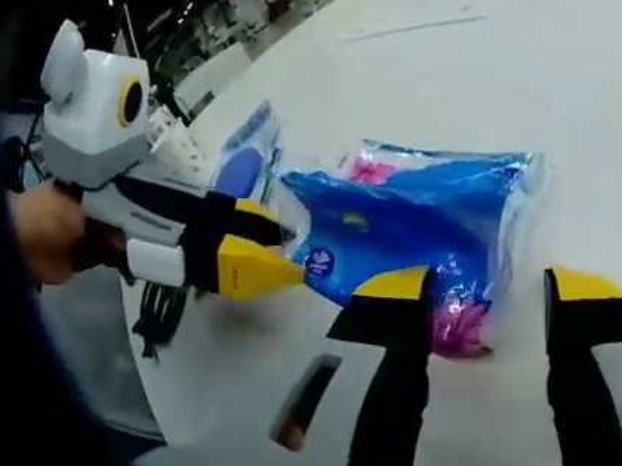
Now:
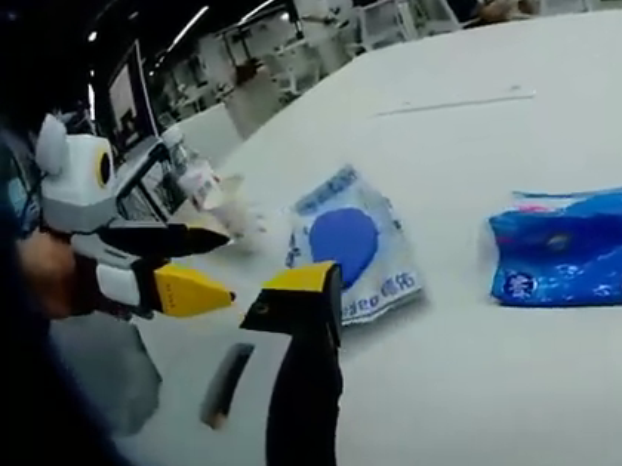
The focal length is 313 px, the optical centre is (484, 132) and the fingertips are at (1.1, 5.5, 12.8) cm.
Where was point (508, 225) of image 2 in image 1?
[300, 189]
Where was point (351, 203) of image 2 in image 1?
[256, 142]
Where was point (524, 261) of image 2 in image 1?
[329, 235]
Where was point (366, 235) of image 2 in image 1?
[246, 177]
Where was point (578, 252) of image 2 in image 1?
[379, 237]
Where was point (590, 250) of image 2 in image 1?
[390, 238]
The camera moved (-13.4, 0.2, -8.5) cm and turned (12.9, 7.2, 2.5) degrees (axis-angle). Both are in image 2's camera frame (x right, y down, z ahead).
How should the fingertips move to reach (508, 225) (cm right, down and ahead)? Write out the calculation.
Match in image 1: (300, 189)
Lens distortion: too large to triangulate
Depth ~ 21.0 cm
Right of the camera ~ 1.7 cm
Down from the camera ~ 6.4 cm
Offset = (right, down, depth) - fingertips = (1.7, 6.4, 21.0) - (1.1, 5.5, 12.8) = (0.6, 0.9, 8.2) cm
Between the fingers? no
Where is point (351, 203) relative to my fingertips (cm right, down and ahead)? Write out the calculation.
Match in image 1: (256, 142)
Lens distortion: too large to triangulate
Depth ~ 32.2 cm
Right of the camera ~ -14.9 cm
Down from the camera ~ 7.9 cm
Offset = (right, down, depth) - fingertips = (-14.9, 7.9, 32.2) - (1.1, 5.5, 12.8) = (-16.0, 2.4, 19.4) cm
Between the fingers? no
